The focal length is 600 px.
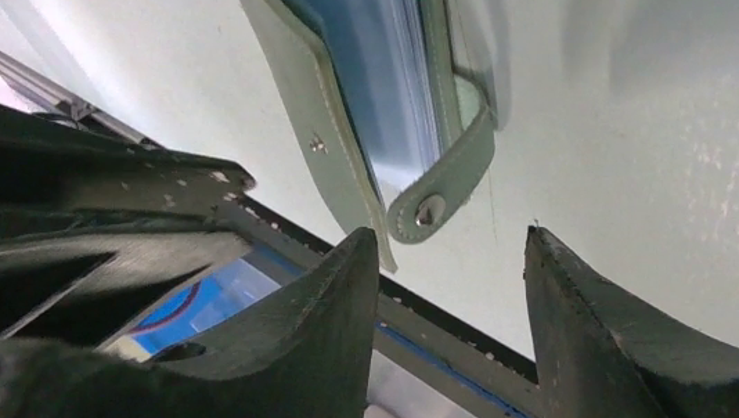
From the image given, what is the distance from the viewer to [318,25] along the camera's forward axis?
16.9 centimetres

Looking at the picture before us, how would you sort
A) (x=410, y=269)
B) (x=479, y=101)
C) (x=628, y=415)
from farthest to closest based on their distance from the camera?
(x=410, y=269) > (x=479, y=101) > (x=628, y=415)

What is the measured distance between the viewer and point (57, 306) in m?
0.190

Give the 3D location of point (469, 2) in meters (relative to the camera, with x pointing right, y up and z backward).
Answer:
(0.025, 0.052, -0.145)

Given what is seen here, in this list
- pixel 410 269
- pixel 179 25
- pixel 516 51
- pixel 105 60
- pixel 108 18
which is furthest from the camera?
pixel 105 60

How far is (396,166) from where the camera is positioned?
0.658 ft

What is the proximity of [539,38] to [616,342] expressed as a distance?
0.087 m

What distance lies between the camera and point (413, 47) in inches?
6.19

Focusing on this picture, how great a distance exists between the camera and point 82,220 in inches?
6.76

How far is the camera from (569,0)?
124 mm

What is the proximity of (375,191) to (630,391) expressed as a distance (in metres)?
0.137

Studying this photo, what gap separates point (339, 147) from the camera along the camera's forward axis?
18.2 cm

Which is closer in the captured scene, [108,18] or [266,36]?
[266,36]

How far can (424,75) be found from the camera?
0.536 feet

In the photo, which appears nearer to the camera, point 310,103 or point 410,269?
point 310,103

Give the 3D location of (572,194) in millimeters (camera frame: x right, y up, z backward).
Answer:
(61, 4, -173)

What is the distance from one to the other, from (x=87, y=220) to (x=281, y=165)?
0.162 meters

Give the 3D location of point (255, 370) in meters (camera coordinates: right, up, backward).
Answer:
(-0.011, -0.017, -0.065)

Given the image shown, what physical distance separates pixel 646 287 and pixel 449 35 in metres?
0.101

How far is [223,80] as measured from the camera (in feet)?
0.983

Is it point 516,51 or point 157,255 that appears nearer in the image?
point 516,51

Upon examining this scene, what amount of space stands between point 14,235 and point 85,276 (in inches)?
0.89

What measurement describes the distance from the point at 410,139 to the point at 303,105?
34mm
